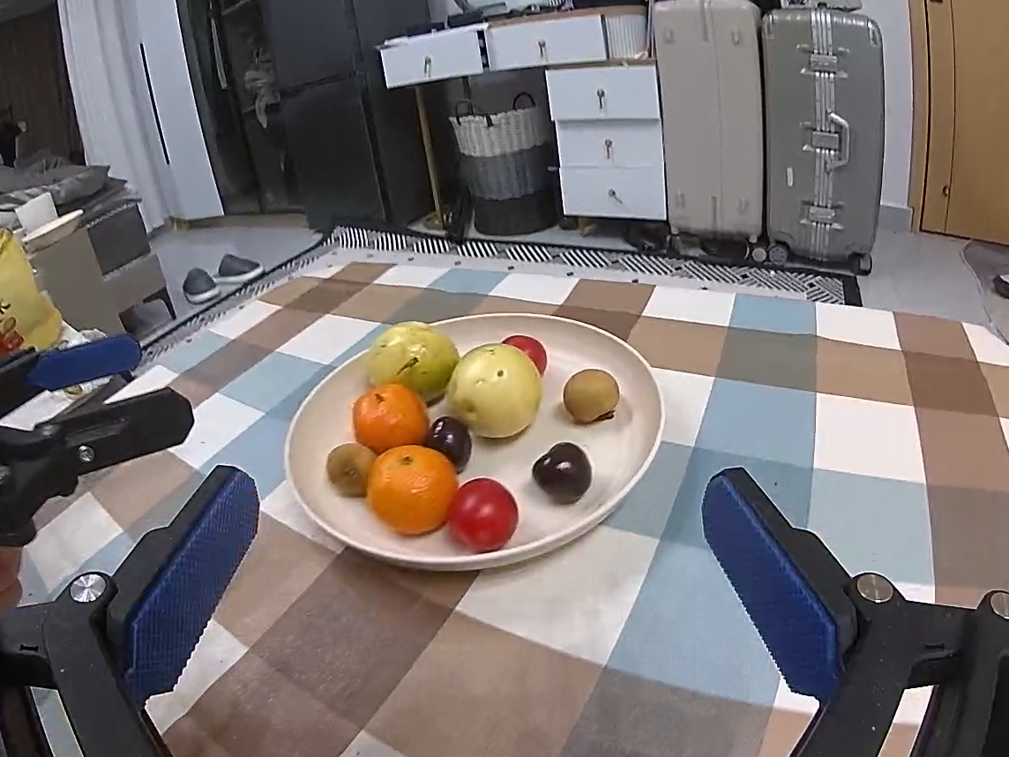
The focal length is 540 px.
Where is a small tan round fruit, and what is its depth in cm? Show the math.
Position in the image: (589, 396)
Endpoints: (563, 403), (617, 387)
Size in the image = √((617 − 563)² + (403 − 387)²) = 56 px
True size ≈ 3.5 cm
Distance = focal length × true size / size in the image = 540 × 3.5 / 56 = 33.8 cm
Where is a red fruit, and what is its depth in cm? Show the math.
Position in the image: (482, 520)
Endpoints: (453, 500), (514, 531)
Size in the image = √((514 − 453)² + (531 − 500)²) = 68 px
True size ≈ 3.3 cm
Distance = focal length × true size / size in the image = 540 × 3.3 / 68 = 26.2 cm
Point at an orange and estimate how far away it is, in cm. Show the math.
Position in the image: (413, 483)
Endpoints: (369, 473), (450, 504)
Size in the image = √((450 − 369)² + (504 − 473)²) = 87 px
True size ≈ 4.4 cm
Distance = focal length × true size / size in the image = 540 × 4.4 / 87 = 27.3 cm
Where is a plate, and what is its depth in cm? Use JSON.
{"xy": [624, 444], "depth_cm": 31.0}
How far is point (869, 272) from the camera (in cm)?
149.7
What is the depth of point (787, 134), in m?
1.445
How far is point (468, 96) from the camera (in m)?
2.262
